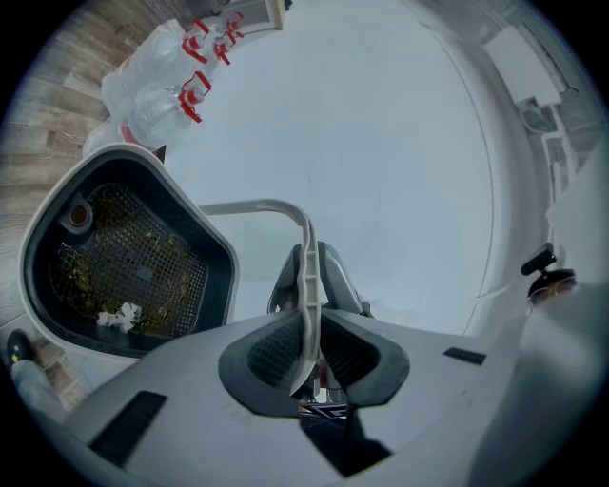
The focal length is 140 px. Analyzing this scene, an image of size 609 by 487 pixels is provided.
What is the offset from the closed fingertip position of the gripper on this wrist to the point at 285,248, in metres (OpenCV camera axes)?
(-0.073, -0.032, 0.383)

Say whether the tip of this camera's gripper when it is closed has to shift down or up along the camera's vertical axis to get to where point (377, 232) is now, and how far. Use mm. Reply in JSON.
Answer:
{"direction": "up", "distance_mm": 89}

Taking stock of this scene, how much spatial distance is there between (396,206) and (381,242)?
0.144 metres

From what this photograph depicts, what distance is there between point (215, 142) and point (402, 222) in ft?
2.645

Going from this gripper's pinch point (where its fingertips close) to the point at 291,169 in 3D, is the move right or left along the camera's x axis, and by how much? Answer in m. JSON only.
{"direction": "left", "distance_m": 0.053}

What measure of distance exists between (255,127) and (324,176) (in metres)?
0.338

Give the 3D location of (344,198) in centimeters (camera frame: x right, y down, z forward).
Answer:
(13.8, -15.2, 47.0)

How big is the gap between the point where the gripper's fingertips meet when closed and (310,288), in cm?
1.8

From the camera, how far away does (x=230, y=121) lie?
0.453m

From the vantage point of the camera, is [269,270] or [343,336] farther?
[269,270]

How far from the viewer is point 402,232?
1.539ft

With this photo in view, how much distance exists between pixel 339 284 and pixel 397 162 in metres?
0.578

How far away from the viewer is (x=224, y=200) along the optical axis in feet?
1.613

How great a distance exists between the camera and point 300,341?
0.098 metres

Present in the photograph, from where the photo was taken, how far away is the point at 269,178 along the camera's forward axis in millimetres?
477

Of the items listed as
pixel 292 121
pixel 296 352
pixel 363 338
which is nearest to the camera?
pixel 363 338

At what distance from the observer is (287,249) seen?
49.2 cm

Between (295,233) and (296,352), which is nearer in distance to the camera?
(296,352)

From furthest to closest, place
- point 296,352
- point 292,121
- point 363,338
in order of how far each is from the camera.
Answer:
point 292,121 > point 296,352 > point 363,338

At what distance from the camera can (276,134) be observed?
17.98 inches

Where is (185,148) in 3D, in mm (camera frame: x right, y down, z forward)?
(-547, -431, 473)

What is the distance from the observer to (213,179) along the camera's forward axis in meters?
0.485

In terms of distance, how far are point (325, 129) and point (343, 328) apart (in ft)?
1.974

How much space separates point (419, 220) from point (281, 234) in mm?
526

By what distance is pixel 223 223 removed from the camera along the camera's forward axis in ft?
1.631

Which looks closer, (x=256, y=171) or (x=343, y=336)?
(x=343, y=336)

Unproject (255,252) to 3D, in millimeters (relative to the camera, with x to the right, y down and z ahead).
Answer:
(-176, 36, 498)
